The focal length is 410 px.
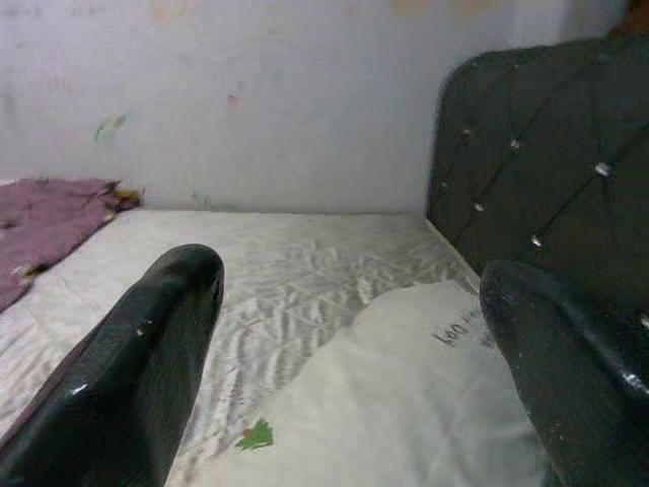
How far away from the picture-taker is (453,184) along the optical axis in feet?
4.185

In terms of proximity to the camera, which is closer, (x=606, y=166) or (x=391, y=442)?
(x=391, y=442)

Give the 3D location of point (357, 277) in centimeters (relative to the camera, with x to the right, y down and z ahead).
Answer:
(7.1, 9.0, 107.7)

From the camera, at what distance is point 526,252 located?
2.890 feet

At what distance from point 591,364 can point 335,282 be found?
3.234 feet

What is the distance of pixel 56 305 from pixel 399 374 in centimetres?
78.6

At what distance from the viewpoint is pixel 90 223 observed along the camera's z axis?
4.233 ft

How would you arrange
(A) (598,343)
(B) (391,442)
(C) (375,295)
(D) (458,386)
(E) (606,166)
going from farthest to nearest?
(C) (375,295) → (E) (606,166) → (D) (458,386) → (B) (391,442) → (A) (598,343)

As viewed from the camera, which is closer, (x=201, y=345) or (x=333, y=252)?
(x=201, y=345)

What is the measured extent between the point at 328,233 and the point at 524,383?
1.260 metres

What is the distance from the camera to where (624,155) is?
0.636 meters

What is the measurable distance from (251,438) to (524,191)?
752 millimetres

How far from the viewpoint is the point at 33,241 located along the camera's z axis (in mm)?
1126

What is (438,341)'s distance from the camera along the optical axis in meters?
0.542

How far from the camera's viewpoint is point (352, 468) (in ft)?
1.234

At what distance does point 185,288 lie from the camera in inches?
3.12

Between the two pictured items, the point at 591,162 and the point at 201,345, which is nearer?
the point at 201,345

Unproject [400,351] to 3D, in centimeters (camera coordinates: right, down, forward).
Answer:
(8.7, 13.6, 51.9)

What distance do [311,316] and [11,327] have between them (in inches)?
23.42

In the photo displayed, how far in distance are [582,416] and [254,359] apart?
0.734m

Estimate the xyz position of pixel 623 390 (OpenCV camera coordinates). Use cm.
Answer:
(4.2, 2.1, 6.0)

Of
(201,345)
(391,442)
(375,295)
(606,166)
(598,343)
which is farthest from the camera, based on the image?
(375,295)

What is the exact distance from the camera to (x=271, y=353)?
77.8 cm
